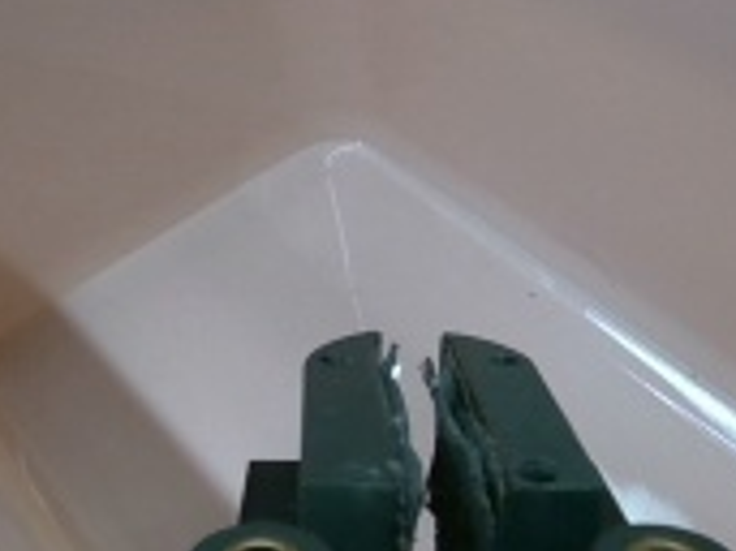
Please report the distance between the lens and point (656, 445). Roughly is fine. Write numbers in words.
Twenty-two centimetres

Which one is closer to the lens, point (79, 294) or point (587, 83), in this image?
Point (587, 83)

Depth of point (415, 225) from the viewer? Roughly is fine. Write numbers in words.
Twenty-eight centimetres

